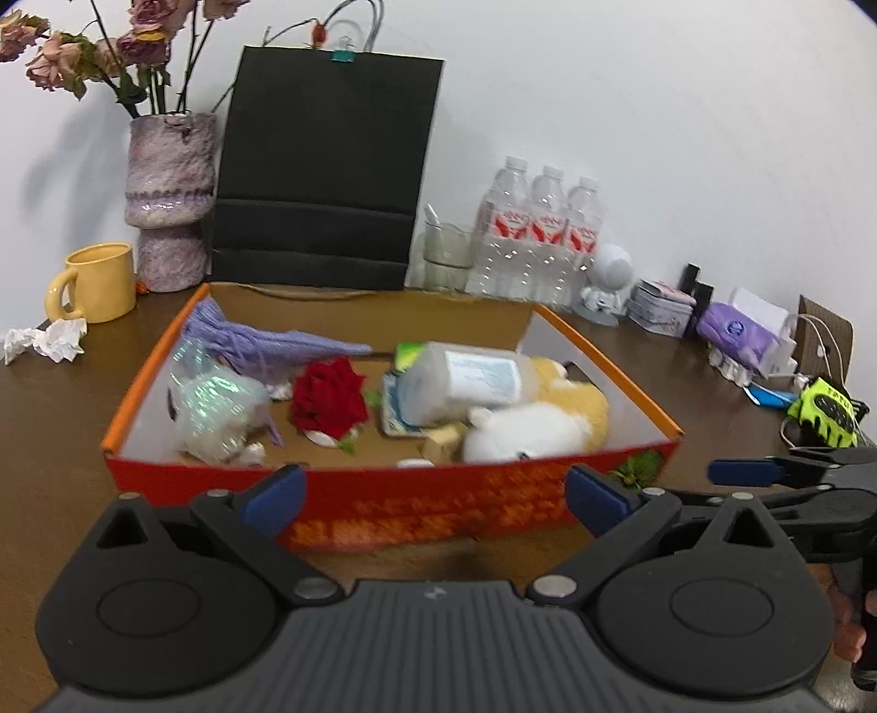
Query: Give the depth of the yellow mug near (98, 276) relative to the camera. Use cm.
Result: 33.9
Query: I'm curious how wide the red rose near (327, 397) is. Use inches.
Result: 1.9
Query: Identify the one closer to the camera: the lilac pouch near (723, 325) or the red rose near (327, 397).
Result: red rose
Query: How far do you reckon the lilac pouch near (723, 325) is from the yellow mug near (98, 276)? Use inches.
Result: 34.8
